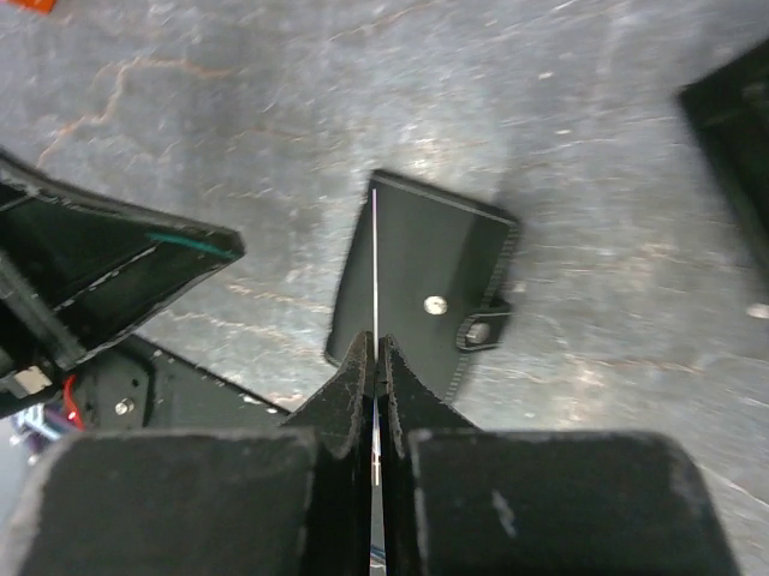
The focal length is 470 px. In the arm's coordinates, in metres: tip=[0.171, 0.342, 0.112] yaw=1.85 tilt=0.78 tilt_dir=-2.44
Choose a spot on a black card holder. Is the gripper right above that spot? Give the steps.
Black card holder: pixel (447, 245)
Where the gripper would land: (444, 294)
Offset right in the image ≈ 0.001 m
Offset up in the image ≈ 0.024 m
Image right, in the arm's axes = (cos(yaw), sin(yaw)) = (cos(1.85), sin(1.85)) = (-0.276, 0.961)
Image up, in the arm's axes = (-sin(yaw), cos(yaw)) = (-0.961, -0.276)
Move = offset right × image right + offset up × image up = 0.001 × (-0.276, 0.961) + 0.024 × (-0.961, -0.276) = (-0.023, -0.006) m
Goal = tip + move = (0.171, 0.342) + (-0.023, -0.006) = (0.148, 0.336) m
Distance to move = √((-0.023)² + (-0.006)²) = 0.024 m
Lined up (within 0.02 m)? 0.024 ≥ 0.02, so no
